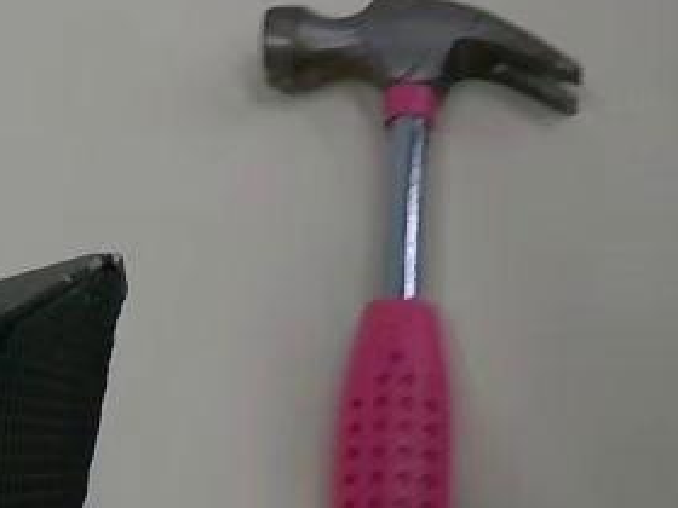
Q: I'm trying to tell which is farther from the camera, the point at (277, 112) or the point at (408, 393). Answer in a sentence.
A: When the point at (277, 112) and the point at (408, 393) are compared by camera distance, the farther is the point at (277, 112).
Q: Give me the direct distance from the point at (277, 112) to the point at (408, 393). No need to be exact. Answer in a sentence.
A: In the real scene, the point at (277, 112) and the point at (408, 393) are separated by 83 mm, point to point.
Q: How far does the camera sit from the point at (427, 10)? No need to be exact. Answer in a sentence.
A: From the viewpoint of this photo, the point at (427, 10) is 213 mm away.
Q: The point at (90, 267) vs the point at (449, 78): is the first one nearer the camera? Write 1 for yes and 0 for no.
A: 1
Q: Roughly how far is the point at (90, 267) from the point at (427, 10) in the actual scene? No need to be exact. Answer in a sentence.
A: Measured in 3D, the distance from the point at (90, 267) to the point at (427, 10) is 138 mm.
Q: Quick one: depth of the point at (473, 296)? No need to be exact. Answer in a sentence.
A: The point at (473, 296) appears at a camera distance of 193 mm.
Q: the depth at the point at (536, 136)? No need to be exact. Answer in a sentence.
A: Looking through the camera, the point at (536, 136) is about 210 mm away.
